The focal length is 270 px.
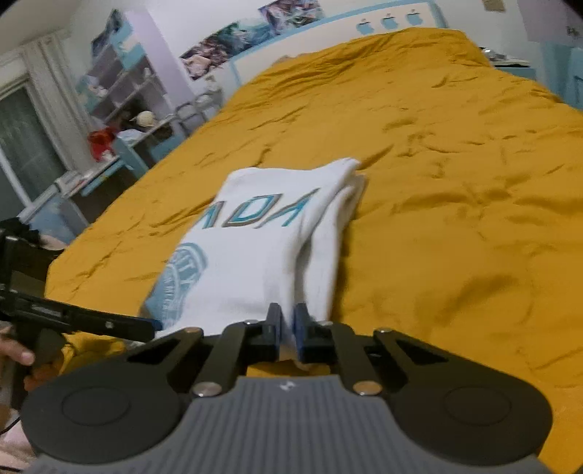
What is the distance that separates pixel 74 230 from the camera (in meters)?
2.013

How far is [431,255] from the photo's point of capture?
0.177 m

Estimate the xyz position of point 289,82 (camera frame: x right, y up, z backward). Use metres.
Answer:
(-0.014, 0.930, -1.363)

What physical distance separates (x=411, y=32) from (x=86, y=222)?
2.887 metres

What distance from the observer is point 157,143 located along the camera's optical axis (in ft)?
6.817

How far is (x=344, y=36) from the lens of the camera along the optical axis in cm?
139.4

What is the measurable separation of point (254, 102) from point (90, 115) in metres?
2.335

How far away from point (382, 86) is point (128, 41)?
7.381 ft

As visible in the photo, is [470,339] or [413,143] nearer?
[470,339]

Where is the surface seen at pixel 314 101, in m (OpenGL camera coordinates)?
(0.093, 0.579, -0.994)

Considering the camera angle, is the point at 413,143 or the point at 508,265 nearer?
the point at 508,265

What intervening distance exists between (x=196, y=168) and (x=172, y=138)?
149.9 centimetres

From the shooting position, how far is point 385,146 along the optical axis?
37.2 centimetres

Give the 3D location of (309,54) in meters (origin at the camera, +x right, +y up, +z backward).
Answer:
(0.109, 1.161, -1.366)

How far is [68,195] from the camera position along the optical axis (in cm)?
177.0

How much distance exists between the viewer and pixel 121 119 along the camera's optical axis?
242.4 centimetres

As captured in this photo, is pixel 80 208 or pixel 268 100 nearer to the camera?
pixel 268 100

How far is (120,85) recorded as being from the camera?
1966mm

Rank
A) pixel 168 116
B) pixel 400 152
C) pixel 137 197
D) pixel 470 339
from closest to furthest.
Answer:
pixel 470 339 → pixel 400 152 → pixel 137 197 → pixel 168 116

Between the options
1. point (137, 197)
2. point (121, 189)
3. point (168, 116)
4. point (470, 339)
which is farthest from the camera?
point (121, 189)

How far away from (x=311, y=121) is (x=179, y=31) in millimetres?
2082

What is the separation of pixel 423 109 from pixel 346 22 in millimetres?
1469

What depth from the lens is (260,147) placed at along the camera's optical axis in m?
0.676
